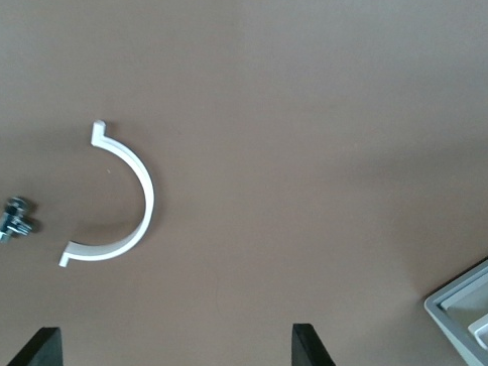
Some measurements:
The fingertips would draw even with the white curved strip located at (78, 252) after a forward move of 33.8 centimetres.
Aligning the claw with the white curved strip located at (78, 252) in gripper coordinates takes 15.3 centimetres left and 5.3 centimetres down.
